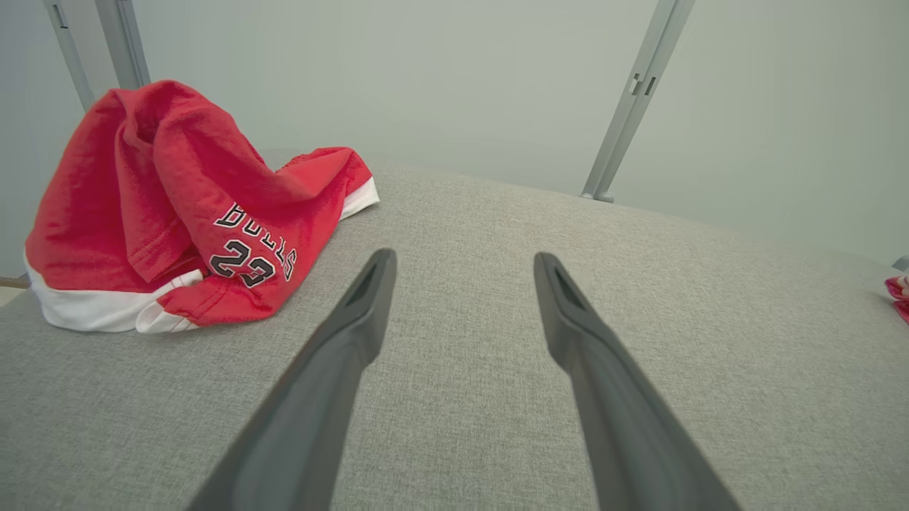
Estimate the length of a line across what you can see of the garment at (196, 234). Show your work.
Real size: about 12.7 cm
Edge pixels: (159, 331), (237, 128)
Apparent size = sqrt((237 - 159)^2 + (331 - 128)^2) = 217 px
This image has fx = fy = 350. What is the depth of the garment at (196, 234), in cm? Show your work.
Distance from the camera = focal length * real size / apparent size = 350 * 12.7 / 217 = 20.5 cm
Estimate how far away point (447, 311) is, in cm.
25.1
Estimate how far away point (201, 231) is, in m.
0.205
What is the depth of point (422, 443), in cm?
18.2
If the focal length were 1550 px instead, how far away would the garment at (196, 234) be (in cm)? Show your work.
Distance from the camera = focal length * real size / apparent size = 1550 * 12.7 / 217 = 90.7 cm
